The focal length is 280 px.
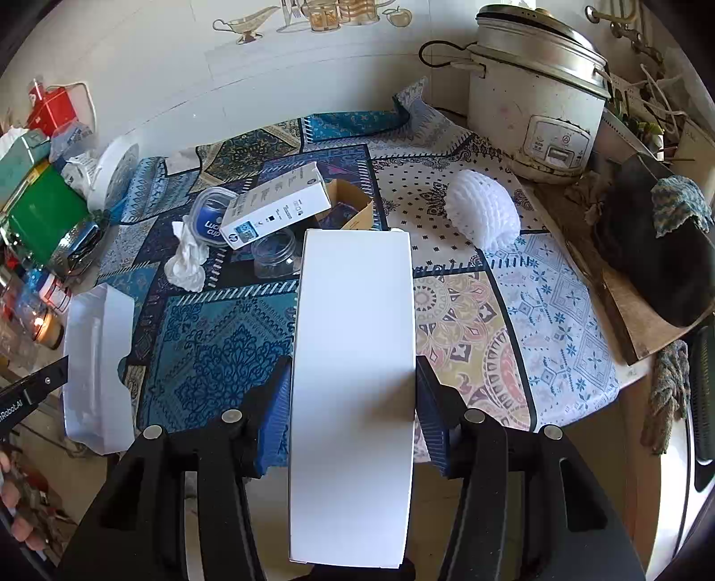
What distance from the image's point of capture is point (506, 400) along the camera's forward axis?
0.192 meters

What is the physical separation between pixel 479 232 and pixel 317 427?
0.804 ft

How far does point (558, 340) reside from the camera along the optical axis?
21.0 cm

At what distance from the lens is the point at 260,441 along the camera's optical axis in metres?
0.068

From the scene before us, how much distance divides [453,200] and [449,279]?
0.084 m

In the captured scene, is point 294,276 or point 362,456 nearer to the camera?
point 362,456

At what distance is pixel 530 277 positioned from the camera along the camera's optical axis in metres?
0.256

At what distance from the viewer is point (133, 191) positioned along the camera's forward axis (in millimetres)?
424

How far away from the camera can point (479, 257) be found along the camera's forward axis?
0.914 ft

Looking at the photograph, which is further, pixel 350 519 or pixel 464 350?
pixel 464 350

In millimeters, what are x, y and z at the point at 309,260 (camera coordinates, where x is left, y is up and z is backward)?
(17, 15, -119)

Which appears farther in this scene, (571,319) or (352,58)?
(352,58)

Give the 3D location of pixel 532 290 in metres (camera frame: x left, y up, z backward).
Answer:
(-0.195, 0.005, -0.246)

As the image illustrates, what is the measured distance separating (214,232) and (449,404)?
326mm

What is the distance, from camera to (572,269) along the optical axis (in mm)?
251

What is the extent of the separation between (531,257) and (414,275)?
0.485 feet

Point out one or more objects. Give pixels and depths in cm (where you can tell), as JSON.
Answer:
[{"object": "rice cooker", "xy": [536, 85]}, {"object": "long white box", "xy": [352, 380], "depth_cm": 10.1}, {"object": "crumpled tissue", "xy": [187, 264], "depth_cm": 27.8}]

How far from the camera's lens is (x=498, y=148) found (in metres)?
0.334
